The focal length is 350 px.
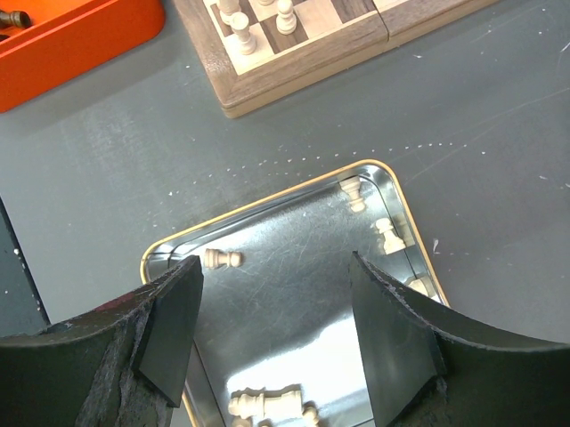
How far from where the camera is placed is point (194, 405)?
0.756 ft

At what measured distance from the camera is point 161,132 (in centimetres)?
29.6

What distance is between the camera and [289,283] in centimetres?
27.7

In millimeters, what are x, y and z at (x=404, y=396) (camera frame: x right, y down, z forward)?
(29, 44, 85)

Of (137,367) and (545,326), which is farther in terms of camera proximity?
(545,326)

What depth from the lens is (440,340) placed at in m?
0.068

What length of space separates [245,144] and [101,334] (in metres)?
0.239

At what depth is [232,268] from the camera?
0.279 metres

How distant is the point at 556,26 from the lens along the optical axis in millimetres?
294

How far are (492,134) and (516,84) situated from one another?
0.160ft

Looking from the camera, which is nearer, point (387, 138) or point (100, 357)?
point (100, 357)

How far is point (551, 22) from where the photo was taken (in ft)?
0.967

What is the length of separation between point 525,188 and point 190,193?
0.275 meters

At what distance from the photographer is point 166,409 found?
0.338ft

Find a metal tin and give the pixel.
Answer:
(268, 201)

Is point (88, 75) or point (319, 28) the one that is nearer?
point (319, 28)

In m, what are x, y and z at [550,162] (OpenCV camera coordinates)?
(0.219, -0.045, 0.284)

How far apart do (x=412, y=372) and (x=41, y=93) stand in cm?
35.8
